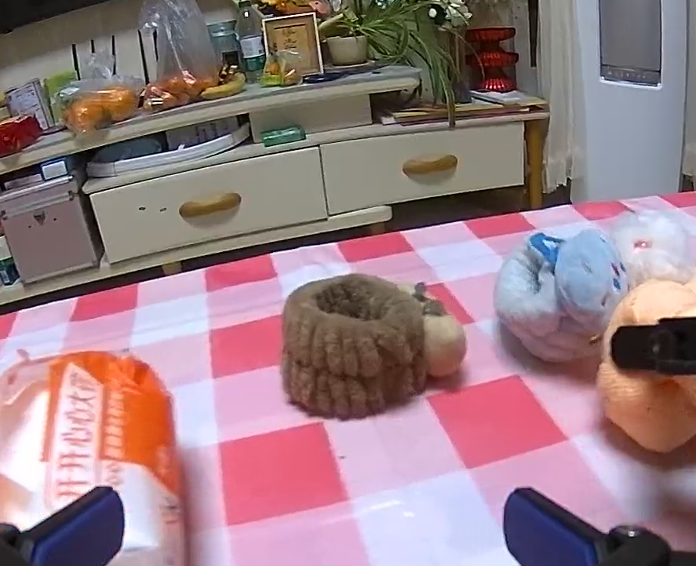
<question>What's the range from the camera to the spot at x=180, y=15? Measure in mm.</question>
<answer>1174 mm.</answer>
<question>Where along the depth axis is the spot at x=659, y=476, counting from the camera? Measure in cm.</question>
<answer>21.8 cm.</answer>
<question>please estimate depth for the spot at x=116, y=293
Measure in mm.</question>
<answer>423 mm.</answer>
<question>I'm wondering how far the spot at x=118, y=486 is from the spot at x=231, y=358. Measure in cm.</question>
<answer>17.0 cm.</answer>
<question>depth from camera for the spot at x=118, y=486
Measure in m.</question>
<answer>0.161 m.</answer>
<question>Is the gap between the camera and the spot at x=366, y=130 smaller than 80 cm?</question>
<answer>No.</answer>
